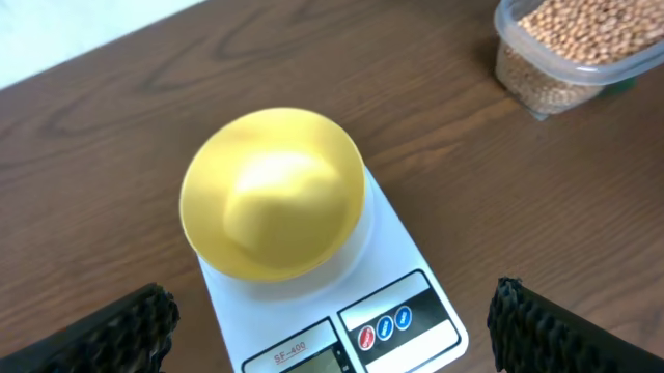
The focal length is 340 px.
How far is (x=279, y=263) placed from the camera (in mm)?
230

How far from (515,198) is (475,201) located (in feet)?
0.106

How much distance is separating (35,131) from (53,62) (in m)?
0.100

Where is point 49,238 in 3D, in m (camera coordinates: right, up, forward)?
(-0.263, -0.048, 0.307)

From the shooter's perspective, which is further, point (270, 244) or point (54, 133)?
point (54, 133)

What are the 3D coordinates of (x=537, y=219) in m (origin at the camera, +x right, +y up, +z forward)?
(0.164, -0.026, 0.269)

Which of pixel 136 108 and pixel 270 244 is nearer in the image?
pixel 270 244

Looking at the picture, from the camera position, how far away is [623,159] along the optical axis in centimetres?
28.3

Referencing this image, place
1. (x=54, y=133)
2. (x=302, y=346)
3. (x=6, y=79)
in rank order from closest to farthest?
1. (x=302, y=346)
2. (x=54, y=133)
3. (x=6, y=79)

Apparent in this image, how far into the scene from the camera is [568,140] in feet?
0.970

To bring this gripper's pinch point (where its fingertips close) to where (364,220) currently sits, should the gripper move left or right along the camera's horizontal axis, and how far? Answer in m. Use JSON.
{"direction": "right", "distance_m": 0.023}

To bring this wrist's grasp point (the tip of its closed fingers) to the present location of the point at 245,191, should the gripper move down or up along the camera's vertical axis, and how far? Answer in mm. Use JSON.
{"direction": "up", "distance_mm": 30}

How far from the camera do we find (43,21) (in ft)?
1.217

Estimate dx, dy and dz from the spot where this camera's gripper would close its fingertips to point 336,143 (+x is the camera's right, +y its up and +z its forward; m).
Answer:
(0.003, 0.063, 0.133)

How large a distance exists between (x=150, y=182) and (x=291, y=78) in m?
0.176

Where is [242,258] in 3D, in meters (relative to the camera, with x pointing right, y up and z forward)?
(-0.061, -0.048, 0.225)

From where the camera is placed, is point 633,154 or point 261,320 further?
point 633,154

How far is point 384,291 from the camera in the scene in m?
0.236

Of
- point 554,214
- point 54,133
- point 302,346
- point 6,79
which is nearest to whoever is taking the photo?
point 302,346

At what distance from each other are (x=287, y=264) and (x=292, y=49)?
0.257 meters

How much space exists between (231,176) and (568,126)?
0.968 feet

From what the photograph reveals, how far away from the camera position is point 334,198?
241mm

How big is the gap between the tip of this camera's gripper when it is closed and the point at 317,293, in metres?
0.149

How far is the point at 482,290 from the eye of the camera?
0.250m

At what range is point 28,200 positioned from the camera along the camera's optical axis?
32.8 centimetres

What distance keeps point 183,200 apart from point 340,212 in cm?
10.3

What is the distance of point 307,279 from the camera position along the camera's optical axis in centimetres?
23.5
